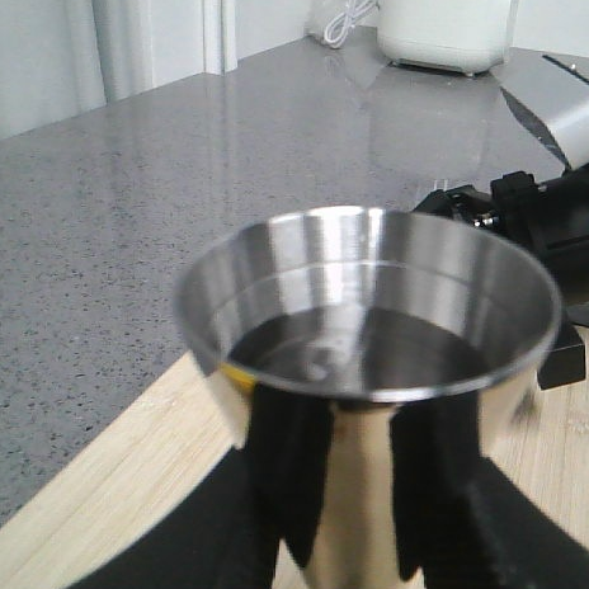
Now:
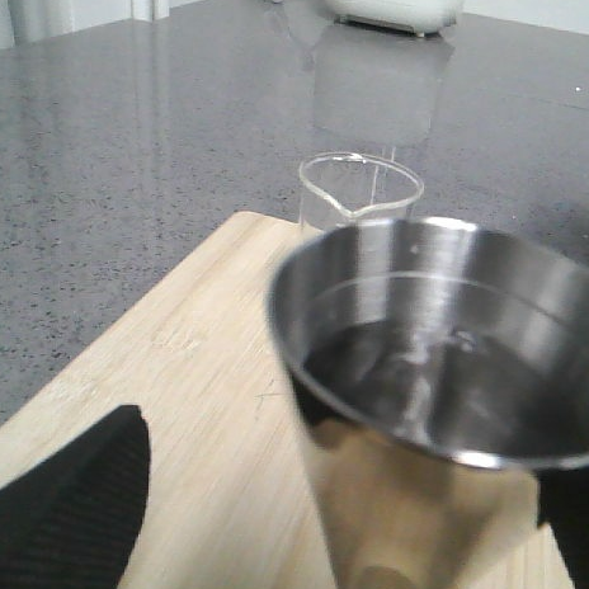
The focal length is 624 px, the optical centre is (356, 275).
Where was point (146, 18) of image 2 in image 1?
[217, 71]
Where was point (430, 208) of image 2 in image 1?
hidden
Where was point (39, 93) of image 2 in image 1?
[128, 148]
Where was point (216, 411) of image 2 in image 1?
hidden
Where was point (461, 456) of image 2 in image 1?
moved
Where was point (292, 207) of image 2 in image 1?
hidden
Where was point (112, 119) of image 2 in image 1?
[188, 170]
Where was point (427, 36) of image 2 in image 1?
[476, 75]
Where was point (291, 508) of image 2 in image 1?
hidden
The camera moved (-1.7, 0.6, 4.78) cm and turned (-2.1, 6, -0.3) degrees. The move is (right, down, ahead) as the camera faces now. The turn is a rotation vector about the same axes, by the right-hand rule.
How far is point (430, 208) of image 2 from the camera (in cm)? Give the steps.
Same point in image 1: hidden, so can't triangulate
Depth by eye ~ 41.9 cm
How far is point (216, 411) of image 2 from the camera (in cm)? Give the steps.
Same point in image 1: hidden, so can't triangulate
Depth by eye ~ 21.1 cm
